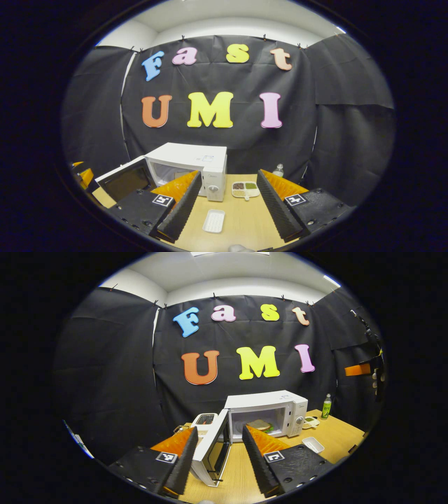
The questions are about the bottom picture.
Estimate the distance between the camera and the toaster at [203, 420].
506 mm
Give me the direct distance from the white microwave at [269, 405] to the toaster at [203, 420].
316 mm
Depth estimate for the white microwave at [269, 405], please.
439 mm
Of the two, the sandwich at [260, 425] and the spot at [309, 400], which one is farther back?
the spot at [309, 400]
Between the spot at [133, 366] and the spot at [285, 348], which is at greater depth?
the spot at [285, 348]
Between the spot at [235, 320] and the spot at [146, 344], what's closest to the camera?
the spot at [146, 344]
Let me know the depth of the spot at [202, 358].
859 mm
Looking at this photo, what's the depth of the spot at [273, 360]?
845 mm
